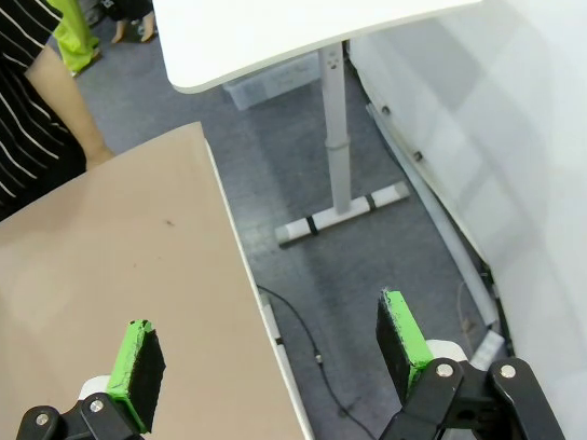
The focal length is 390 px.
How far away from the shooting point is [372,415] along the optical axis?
1.159 metres

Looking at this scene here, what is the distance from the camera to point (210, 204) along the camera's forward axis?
1.546 ft

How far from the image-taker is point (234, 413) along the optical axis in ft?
1.196

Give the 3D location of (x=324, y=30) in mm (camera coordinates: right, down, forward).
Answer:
(52, -317, 598)

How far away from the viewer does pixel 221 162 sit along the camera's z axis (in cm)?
166.6

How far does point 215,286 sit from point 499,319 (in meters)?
1.137

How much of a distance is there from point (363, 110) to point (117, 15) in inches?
68.38

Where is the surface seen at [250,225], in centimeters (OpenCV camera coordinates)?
(-16.7, 2.3, 151.9)

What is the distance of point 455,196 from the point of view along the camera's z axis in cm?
130.2

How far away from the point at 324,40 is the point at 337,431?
114.6cm

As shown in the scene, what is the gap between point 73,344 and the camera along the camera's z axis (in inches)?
16.29

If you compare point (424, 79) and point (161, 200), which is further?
point (424, 79)

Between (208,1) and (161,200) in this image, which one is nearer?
(161,200)

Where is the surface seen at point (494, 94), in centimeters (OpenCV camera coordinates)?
(50.6, -31.7, 85.5)

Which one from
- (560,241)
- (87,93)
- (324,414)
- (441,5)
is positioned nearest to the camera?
(441,5)

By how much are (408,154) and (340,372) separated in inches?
34.28

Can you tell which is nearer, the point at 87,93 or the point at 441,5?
the point at 441,5

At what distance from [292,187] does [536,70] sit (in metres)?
1.058

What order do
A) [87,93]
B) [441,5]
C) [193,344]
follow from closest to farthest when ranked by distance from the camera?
[193,344]
[441,5]
[87,93]

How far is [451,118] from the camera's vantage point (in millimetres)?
1120

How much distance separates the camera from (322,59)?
791 millimetres

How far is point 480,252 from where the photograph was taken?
1.252 metres

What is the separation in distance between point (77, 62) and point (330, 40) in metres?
2.114
